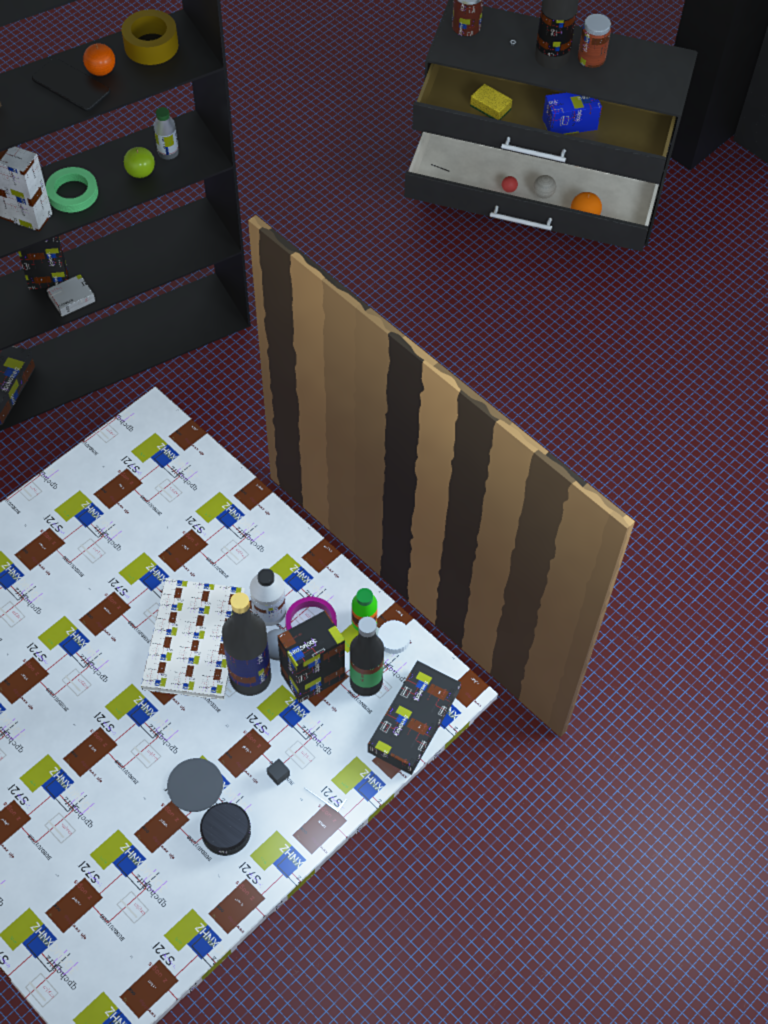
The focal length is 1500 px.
what depth is the bottle at <246, 648> at
Answer:
2.52 m
What's the camera depth reading for the cap at <394, 636>?
Answer:
2.72 m
Say which is more distant from the camera: point <406, 209> or point <174, 770>.
Answer:
point <406, 209>
How far does the camera sit from the book at <190, 640>?
Answer:
2.71 m
Checking: how far is the block at <278, 772> from my camera right now?
Answer:
2.58 m
